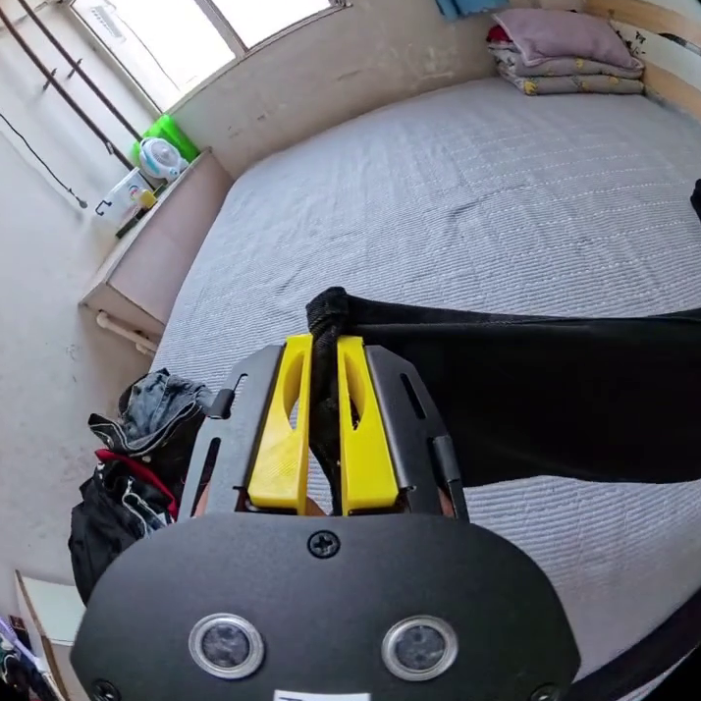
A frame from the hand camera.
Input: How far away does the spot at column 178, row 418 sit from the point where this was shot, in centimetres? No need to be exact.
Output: Looks like 47 centimetres.
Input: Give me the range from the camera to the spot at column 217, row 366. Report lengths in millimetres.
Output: 752 millimetres.
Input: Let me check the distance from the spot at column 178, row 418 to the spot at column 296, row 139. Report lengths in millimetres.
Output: Approximately 1934 millimetres.
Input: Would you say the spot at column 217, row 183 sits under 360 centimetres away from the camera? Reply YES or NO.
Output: YES
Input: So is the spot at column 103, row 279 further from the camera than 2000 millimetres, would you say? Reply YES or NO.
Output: NO
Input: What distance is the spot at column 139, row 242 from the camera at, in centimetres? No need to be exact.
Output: The spot at column 139, row 242 sits about 106 centimetres away.
